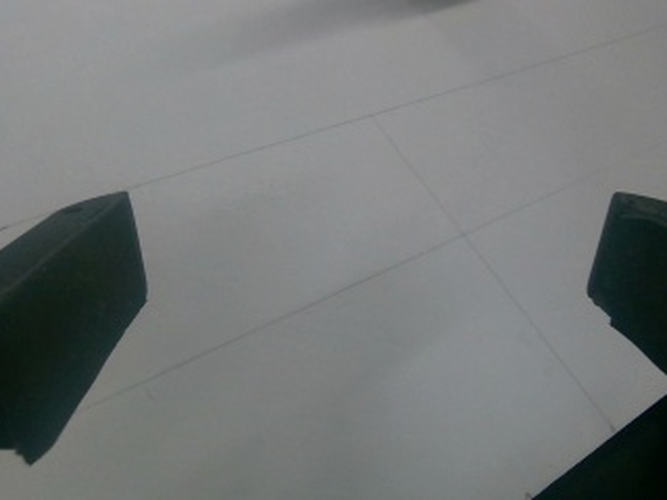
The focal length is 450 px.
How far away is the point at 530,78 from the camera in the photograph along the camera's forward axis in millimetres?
308

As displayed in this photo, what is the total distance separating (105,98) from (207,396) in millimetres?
175

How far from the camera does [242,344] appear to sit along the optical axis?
0.612ft

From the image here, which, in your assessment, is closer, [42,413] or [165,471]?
[42,413]

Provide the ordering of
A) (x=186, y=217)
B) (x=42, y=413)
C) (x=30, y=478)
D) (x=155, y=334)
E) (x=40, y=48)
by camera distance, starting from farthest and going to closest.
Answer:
(x=40, y=48) → (x=186, y=217) → (x=155, y=334) → (x=30, y=478) → (x=42, y=413)

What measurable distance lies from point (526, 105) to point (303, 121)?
14.9 centimetres

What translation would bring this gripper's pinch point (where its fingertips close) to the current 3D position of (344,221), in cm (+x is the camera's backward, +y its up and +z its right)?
(-11.8, 0.9, 0.0)

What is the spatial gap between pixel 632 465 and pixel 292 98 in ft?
0.801

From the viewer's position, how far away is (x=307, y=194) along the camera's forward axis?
0.761 ft

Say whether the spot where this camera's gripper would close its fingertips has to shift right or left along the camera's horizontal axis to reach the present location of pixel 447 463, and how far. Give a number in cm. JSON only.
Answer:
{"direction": "right", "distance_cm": 3.8}

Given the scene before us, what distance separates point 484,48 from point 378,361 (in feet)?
0.805

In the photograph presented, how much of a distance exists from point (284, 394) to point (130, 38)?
9.26 inches

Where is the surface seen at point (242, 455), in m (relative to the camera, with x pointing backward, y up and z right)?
(-0.165, -0.075, -0.033)

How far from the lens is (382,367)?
0.189 m

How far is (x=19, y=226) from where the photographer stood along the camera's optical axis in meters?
0.201

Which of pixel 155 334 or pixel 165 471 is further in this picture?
pixel 155 334

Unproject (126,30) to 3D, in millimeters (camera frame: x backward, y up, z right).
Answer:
(-280, 136, -129)

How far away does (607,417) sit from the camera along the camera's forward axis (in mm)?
191

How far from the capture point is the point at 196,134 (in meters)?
0.243

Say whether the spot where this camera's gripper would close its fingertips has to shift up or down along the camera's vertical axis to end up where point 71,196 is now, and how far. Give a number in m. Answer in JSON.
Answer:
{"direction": "up", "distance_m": 0.020}

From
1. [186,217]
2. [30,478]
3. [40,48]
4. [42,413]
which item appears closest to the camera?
[42,413]

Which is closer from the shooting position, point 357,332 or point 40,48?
point 357,332

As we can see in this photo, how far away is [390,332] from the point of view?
19.9 centimetres

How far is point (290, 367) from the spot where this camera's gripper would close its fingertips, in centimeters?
9.6

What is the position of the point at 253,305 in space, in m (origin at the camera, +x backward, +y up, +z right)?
(-0.196, -0.024, -0.035)

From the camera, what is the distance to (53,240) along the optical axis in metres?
0.068

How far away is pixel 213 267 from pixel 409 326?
0.300ft
